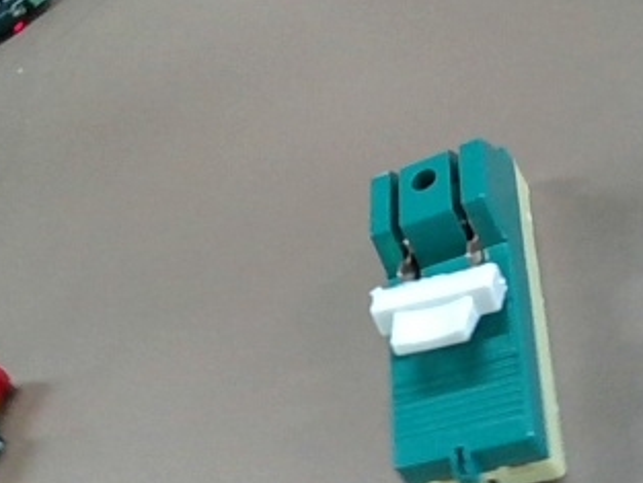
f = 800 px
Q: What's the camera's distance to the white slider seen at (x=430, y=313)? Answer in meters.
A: 0.227 meters or so.
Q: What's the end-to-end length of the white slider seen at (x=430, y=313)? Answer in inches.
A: Approximately 1.5 inches.
